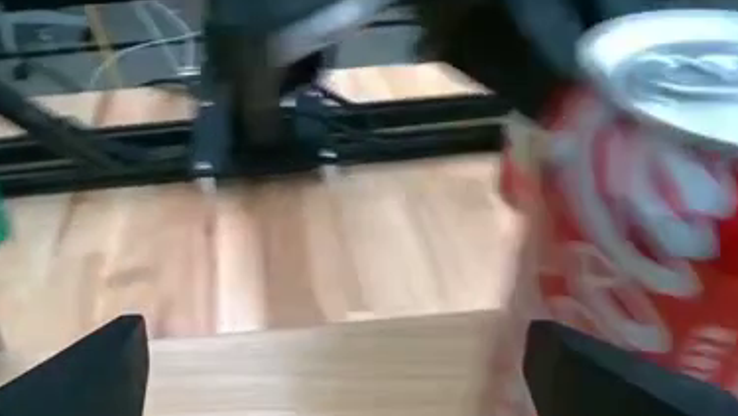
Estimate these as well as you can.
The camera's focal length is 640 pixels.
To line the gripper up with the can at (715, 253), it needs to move 5.9 centimetres to the right.
